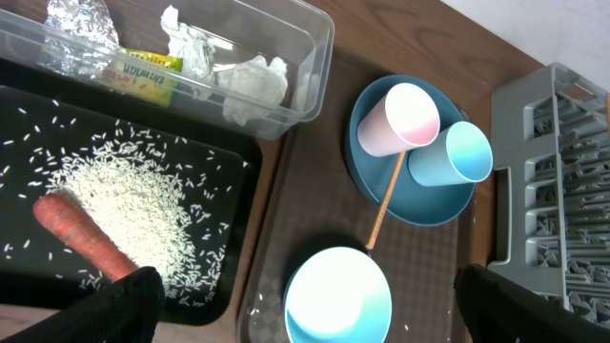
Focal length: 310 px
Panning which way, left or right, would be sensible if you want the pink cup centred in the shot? right
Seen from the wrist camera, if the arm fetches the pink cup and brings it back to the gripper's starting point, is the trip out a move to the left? no
